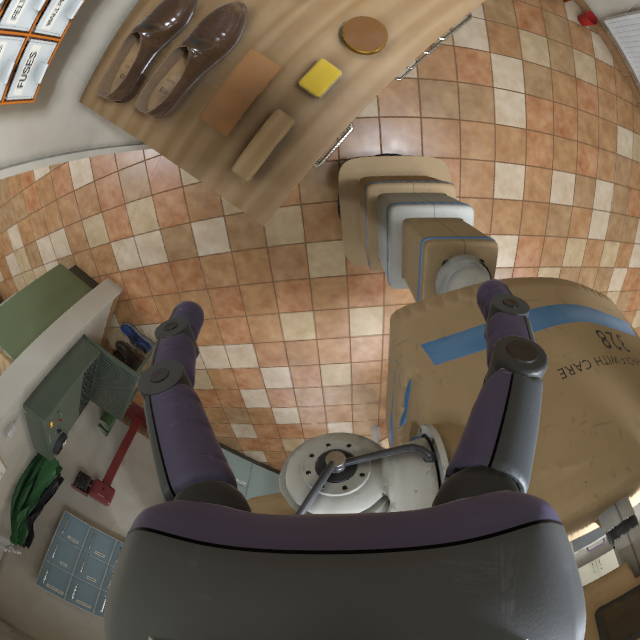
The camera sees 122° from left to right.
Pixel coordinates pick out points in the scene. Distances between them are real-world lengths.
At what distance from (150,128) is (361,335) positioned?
156.9cm

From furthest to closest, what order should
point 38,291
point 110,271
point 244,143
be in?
point 110,271
point 38,291
point 244,143

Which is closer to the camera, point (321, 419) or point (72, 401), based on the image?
point (72, 401)

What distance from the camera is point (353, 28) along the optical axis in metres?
0.361

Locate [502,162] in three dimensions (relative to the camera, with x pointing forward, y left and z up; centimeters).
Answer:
(122.5, -96.0, 82.9)

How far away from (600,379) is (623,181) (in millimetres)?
2222

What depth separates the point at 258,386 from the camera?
2.099 meters

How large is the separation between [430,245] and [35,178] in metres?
2.454

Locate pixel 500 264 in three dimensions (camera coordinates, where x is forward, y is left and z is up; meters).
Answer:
(1.532, -1.065, 0.328)

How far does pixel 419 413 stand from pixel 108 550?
2.542 meters

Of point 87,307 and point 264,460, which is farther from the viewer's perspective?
point 264,460

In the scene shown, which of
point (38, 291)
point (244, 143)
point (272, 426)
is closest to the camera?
point (244, 143)

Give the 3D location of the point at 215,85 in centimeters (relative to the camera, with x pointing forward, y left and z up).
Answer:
(43.9, 20.5, 46.1)

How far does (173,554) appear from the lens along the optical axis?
0.101 feet

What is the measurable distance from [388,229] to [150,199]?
135.5 cm

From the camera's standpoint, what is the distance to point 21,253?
1541 mm

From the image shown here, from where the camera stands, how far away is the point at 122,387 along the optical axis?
5.271ft

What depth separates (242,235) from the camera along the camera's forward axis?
4.977 ft

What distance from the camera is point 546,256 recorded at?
1475mm

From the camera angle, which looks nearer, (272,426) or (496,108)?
(496,108)

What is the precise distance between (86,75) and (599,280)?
2.846m

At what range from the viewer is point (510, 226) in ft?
4.612

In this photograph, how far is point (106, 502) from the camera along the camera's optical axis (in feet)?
5.308
